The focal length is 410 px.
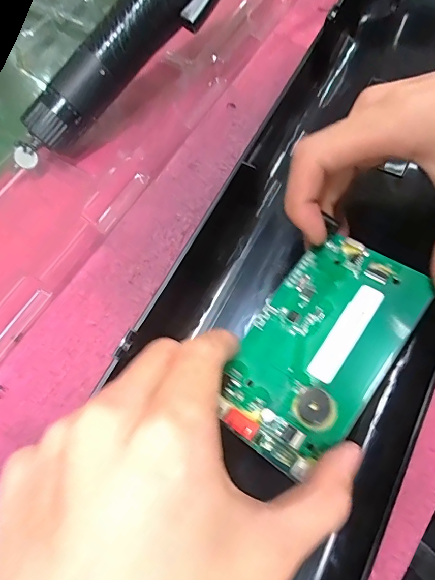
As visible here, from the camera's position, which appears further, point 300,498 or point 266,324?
point 266,324

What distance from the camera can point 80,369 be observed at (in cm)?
23.7

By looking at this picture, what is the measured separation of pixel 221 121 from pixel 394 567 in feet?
0.947

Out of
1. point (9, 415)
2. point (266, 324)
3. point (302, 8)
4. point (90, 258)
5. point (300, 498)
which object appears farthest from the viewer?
point (302, 8)

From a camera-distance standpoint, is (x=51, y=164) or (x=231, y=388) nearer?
(x=231, y=388)

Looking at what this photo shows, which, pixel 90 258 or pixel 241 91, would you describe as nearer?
pixel 90 258

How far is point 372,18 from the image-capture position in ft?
1.042

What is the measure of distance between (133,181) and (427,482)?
0.249 m

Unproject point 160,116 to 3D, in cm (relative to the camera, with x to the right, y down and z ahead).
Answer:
(-4.2, -12.7, 30.3)

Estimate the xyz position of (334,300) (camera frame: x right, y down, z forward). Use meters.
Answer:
(0.055, 0.005, 0.188)

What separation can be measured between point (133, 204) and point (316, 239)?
0.137 metres

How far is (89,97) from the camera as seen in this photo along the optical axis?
26.2 cm

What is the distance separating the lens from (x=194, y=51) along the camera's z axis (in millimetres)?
302

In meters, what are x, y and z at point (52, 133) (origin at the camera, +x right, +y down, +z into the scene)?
(-0.106, -0.100, 0.266)

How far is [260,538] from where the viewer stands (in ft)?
0.404

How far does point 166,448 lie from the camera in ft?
0.359

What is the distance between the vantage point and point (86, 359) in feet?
0.782

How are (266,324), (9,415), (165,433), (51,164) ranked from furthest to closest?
1. (51,164)
2. (9,415)
3. (266,324)
4. (165,433)

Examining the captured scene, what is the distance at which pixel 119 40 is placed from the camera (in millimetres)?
253

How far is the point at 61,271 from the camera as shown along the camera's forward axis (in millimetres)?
260

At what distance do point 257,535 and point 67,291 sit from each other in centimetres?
18.5

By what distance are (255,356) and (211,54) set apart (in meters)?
0.237

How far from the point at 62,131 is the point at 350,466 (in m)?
0.254
